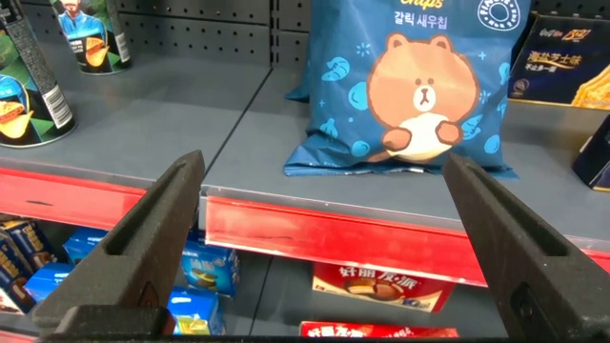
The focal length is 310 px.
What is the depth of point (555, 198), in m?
0.248
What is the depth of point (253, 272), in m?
0.590
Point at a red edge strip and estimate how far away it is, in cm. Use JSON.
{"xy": [417, 251], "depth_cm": 22.9}
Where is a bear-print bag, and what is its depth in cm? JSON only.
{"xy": [403, 86], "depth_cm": 21.4}
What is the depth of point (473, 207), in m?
0.103
